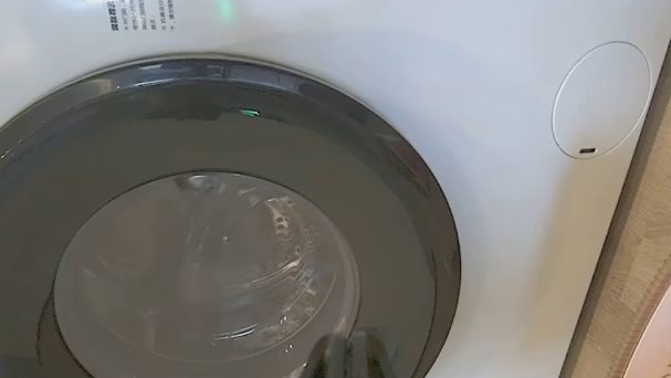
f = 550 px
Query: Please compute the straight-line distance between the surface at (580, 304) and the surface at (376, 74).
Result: about 40.3 centimeters
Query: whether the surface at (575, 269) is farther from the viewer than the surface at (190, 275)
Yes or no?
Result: yes
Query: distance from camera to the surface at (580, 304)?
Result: about 66.0 centimeters
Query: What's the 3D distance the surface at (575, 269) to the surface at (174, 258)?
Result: about 45.1 centimeters
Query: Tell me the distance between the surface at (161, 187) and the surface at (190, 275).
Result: about 10.3 centimeters
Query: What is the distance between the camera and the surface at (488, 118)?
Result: about 52.0 centimeters
